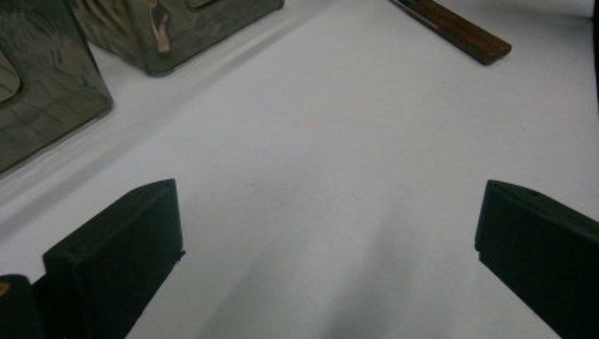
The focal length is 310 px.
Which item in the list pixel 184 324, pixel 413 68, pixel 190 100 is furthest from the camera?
pixel 413 68

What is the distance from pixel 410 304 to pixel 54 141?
191mm

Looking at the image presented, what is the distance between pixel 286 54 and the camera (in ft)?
0.77

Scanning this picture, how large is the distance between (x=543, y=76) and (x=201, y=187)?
28.7cm

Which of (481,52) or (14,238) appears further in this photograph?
(481,52)

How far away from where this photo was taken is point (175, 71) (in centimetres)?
20.9

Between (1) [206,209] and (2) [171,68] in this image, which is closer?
(1) [206,209]

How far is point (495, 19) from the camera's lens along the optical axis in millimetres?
317

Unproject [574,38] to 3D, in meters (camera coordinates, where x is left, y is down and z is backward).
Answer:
(-0.274, -0.130, -0.304)

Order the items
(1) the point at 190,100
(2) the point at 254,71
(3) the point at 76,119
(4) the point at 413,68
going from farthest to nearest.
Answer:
1. (4) the point at 413,68
2. (2) the point at 254,71
3. (1) the point at 190,100
4. (3) the point at 76,119

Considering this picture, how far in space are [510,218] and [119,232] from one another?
88 mm

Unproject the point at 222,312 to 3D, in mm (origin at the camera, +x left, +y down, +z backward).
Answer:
(30, 56, -120)

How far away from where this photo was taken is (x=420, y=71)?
0.793ft

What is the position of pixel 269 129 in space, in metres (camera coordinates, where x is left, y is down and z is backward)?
(0.018, -0.024, -0.184)

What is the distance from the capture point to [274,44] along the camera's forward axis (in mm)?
243

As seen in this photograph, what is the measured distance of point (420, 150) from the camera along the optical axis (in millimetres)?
187

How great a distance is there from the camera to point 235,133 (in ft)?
0.59

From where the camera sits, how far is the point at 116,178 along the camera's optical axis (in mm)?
152

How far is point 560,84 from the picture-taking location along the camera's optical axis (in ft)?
0.82

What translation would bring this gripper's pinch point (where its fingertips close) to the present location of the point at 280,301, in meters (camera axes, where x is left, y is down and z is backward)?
(0.017, 0.047, -0.011)

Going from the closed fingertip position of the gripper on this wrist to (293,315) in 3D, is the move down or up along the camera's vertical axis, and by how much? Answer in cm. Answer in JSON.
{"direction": "down", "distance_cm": 5.1}

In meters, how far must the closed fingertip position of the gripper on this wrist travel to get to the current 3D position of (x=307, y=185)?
0.05

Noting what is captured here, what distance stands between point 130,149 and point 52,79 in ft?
0.15

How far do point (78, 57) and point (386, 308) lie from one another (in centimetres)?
18.4

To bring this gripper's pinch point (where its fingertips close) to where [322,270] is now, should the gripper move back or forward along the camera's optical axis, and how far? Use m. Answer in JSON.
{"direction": "forward", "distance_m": 0.021}

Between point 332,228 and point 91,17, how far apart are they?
199 mm
